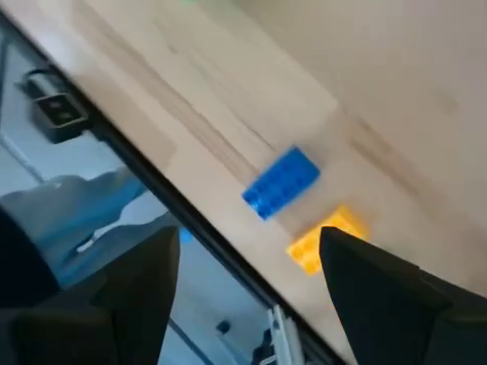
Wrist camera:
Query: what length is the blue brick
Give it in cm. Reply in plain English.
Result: Approximately 6.1 cm.
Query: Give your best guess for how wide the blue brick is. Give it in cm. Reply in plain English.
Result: I'd estimate 3.1 cm.
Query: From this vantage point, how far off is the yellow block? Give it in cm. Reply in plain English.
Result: I'd estimate 26.7 cm.
